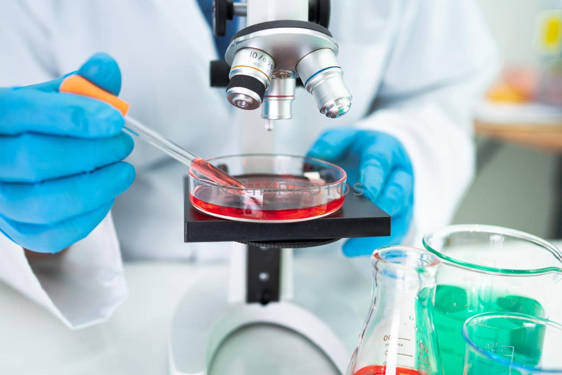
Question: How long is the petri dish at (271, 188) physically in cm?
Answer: Roughly 9 centimetres.

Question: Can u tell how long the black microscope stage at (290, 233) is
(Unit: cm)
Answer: Roughly 11 centimetres.

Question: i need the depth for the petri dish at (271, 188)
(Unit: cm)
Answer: Roughly 38 centimetres.

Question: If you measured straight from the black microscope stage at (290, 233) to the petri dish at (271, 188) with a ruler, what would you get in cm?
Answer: Roughly 4 centimetres.

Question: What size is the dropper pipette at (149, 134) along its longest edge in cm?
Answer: Roughly 12 centimetres.

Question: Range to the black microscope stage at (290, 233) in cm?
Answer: Roughly 35 centimetres.

